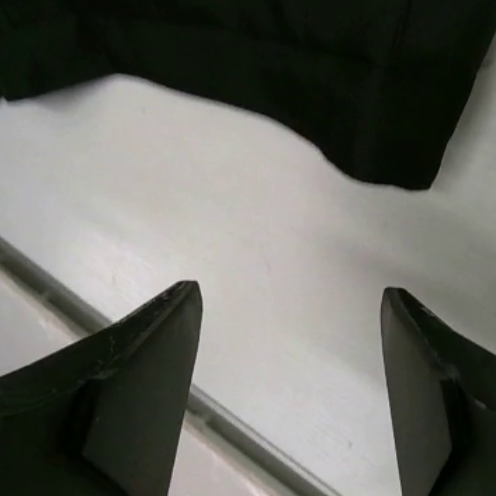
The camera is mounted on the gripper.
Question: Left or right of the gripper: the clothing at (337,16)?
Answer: right

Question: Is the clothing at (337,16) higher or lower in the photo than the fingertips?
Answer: higher

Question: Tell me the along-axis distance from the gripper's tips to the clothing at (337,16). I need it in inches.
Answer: 3.7

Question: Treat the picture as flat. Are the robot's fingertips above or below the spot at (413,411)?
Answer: above

